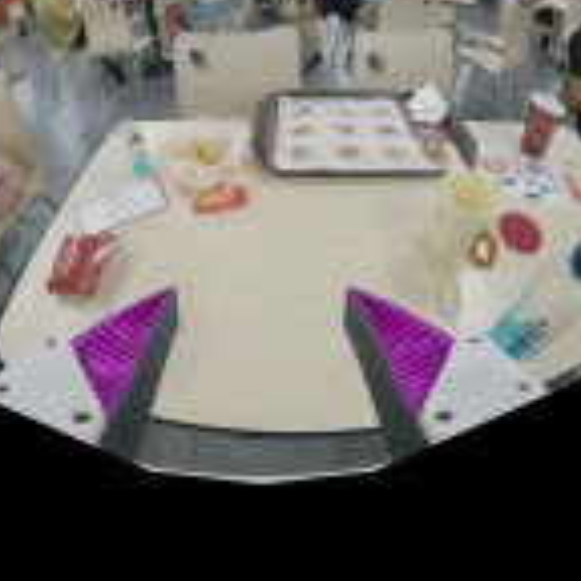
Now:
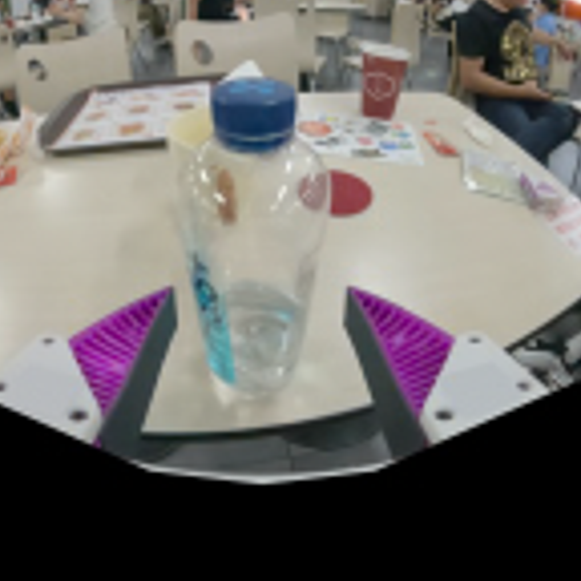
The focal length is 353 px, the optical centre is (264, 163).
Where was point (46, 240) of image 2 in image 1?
[319, 274]
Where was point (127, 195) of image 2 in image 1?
[376, 229]
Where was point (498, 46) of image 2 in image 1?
out of view
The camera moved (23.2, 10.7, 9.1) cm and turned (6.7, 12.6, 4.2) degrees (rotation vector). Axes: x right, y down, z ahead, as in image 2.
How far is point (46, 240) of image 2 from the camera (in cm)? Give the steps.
Same point in image 1: (319, 274)
Lens distortion: too large to triangulate
Depth by eye: about 33.3 cm
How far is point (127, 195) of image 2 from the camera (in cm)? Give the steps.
Same point in image 1: (376, 229)
Lens distortion: too large to triangulate
Depth by eye: about 41.1 cm
